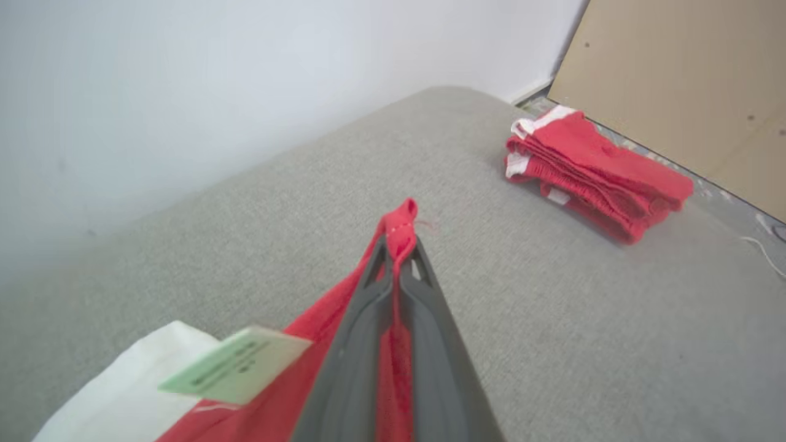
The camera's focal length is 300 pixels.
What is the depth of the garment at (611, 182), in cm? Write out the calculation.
Physical size ≈ 14.5 cm
Edge pixels: (511, 127), (668, 213)
Apparent size = √((668 - 511)² + (213 - 127)²) = 179 px
Distance = focal length × physical size / apparent size = 300 × 14.5 / 179 = 24.3 cm
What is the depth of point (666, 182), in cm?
26.3
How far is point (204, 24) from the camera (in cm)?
30.7
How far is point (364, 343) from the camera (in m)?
0.07
